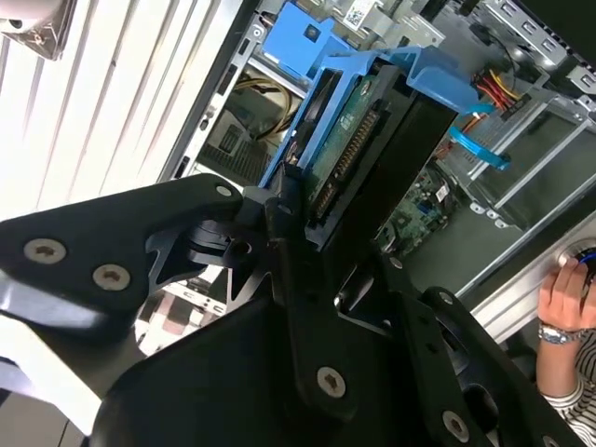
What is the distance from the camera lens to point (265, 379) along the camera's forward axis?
0.219 feet

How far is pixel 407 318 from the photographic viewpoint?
9.1cm

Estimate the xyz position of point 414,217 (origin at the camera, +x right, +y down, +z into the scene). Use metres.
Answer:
(0.170, -0.006, 0.531)

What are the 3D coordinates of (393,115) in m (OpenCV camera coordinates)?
(0.029, -0.031, 0.109)

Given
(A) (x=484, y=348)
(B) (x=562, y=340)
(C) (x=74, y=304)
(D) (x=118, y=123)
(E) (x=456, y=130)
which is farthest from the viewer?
(B) (x=562, y=340)

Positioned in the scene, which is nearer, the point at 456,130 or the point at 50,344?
the point at 50,344

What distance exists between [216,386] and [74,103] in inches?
21.10

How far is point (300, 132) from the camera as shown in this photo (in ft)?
0.62

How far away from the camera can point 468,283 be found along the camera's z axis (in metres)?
0.40

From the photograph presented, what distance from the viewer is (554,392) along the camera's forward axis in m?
0.74

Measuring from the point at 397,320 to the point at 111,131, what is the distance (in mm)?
514

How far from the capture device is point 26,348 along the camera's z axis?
0.06 m

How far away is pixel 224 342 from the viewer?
0.07 m

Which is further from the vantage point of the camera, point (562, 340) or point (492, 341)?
point (562, 340)

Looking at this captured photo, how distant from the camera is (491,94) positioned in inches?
12.05

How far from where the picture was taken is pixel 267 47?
0.28 meters

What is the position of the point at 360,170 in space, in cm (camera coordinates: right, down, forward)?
(2.0, -1.6, 11.6)

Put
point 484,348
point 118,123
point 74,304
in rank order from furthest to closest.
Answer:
1. point 118,123
2. point 484,348
3. point 74,304

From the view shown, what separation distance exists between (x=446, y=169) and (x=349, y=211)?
342 millimetres

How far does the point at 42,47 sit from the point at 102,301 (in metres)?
0.51

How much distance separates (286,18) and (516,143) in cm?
36.3

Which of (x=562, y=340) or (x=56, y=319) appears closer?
(x=56, y=319)

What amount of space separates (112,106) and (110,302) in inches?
19.52
